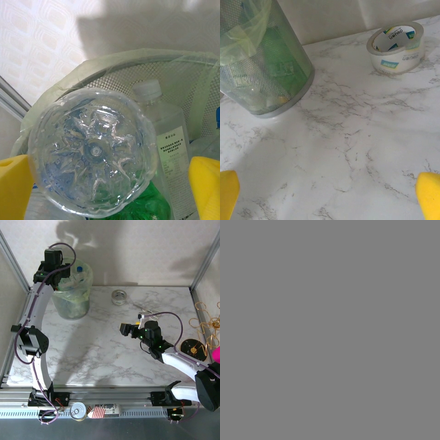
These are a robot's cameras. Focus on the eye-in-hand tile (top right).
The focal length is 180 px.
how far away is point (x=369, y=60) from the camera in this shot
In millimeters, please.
408mm
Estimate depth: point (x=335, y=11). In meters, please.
0.482m
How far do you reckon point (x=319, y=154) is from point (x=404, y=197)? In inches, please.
5.7in
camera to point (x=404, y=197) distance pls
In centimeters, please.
21.6cm
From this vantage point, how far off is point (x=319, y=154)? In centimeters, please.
30.9cm
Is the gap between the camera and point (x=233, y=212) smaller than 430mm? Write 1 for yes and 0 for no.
1
